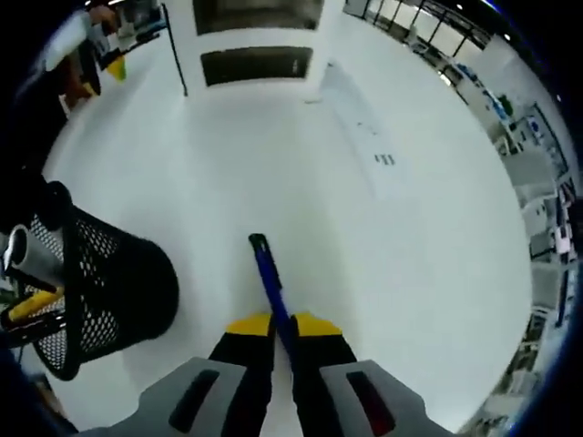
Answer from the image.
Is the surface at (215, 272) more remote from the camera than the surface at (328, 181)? no
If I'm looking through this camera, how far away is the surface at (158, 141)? Estimated at 6.3 in.
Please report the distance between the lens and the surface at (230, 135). It's about 6.7 in away.
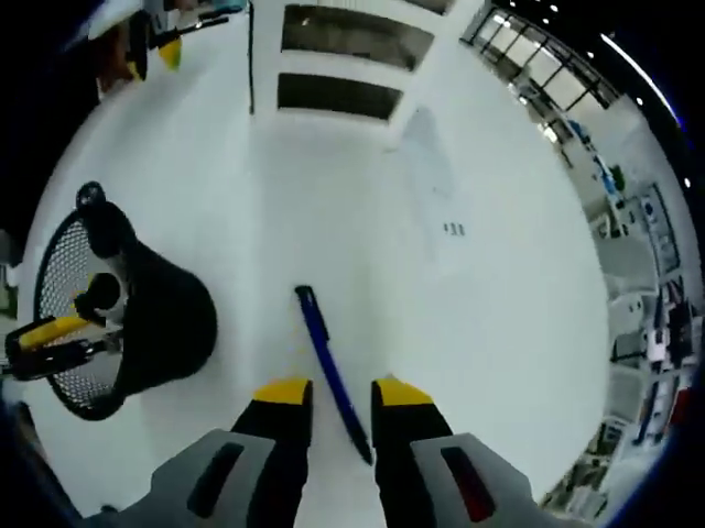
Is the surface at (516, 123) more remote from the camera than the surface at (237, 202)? yes
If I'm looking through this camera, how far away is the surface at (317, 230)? Estimated at 6.8 in.
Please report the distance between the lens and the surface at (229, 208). It's about 6.3 in away.
